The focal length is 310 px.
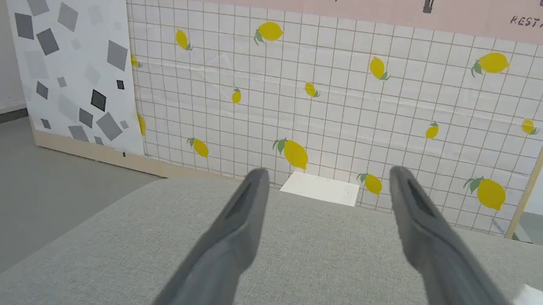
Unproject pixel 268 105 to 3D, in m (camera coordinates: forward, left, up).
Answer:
(0.973, 0.009, 0.148)

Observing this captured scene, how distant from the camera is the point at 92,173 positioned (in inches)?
51.45

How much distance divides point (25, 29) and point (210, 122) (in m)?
0.78

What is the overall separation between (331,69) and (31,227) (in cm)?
101.0

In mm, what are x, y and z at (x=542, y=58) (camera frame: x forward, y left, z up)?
(657, -662, 233)

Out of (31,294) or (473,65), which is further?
(473,65)

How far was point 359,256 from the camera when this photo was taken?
33.4cm

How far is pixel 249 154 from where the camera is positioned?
42.03 inches

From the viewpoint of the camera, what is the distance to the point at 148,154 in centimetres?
123.8

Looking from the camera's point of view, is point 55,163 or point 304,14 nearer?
point 304,14

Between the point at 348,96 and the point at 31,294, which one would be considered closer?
the point at 31,294

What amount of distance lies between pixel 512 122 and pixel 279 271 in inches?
30.66

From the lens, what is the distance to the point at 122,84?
1.15 metres

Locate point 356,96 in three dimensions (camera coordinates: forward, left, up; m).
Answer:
(0.860, -0.244, 0.163)

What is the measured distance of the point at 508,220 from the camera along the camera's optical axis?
0.81 metres

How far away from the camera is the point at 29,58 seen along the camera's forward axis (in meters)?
1.27

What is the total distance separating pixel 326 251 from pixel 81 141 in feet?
4.31

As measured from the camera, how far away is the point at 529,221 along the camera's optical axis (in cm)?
96.0

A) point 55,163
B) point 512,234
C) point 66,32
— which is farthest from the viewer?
point 55,163

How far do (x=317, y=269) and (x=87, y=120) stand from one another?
1257mm

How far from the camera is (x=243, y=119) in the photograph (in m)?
1.02

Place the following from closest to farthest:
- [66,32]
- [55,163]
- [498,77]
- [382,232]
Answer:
[382,232] < [498,77] < [66,32] < [55,163]

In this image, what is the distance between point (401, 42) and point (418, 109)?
0.614 ft
